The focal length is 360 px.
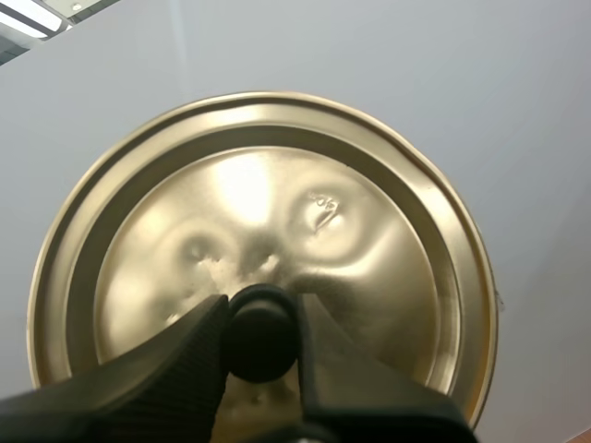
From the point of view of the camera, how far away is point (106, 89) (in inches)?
15.69

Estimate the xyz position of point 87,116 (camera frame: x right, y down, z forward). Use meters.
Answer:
(-0.240, -0.113, 0.402)

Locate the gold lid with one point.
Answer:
(278, 212)

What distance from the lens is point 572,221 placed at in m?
0.448

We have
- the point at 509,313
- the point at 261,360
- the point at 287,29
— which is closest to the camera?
the point at 261,360

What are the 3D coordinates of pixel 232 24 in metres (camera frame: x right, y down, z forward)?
(-0.074, -0.210, 0.390)

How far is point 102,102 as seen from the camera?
40.0 centimetres

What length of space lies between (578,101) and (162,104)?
0.475m

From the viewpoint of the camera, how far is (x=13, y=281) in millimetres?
430

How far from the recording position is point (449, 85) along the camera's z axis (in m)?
0.401

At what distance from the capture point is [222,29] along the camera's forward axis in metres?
0.391

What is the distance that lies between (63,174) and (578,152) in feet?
1.985

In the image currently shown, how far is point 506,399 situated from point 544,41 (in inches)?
18.64

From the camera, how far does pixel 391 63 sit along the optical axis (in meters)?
0.397

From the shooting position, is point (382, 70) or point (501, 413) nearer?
point (382, 70)

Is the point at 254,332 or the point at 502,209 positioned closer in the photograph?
the point at 254,332

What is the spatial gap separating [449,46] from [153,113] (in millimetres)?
337

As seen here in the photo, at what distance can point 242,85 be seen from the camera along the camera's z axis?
401 mm
